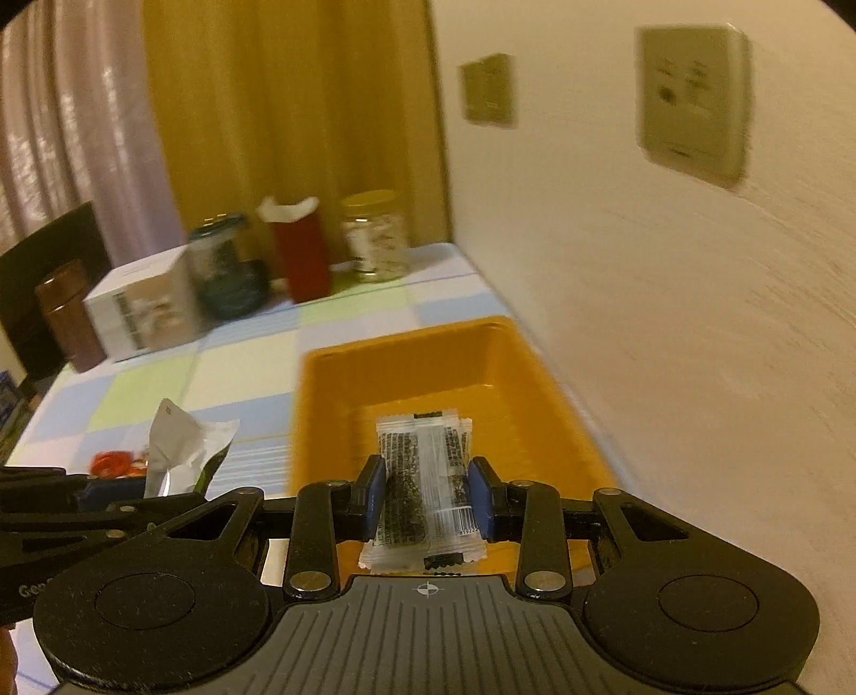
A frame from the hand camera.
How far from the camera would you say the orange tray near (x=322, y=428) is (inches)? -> 13.3 inches
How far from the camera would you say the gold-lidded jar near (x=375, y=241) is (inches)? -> 24.2 inches
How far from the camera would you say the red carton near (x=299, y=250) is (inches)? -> 22.8 inches
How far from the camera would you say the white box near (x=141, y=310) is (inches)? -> 21.1 inches
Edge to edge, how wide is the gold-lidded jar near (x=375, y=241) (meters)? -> 0.101 meters
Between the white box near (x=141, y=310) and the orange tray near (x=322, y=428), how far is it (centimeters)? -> 45.2 centimeters
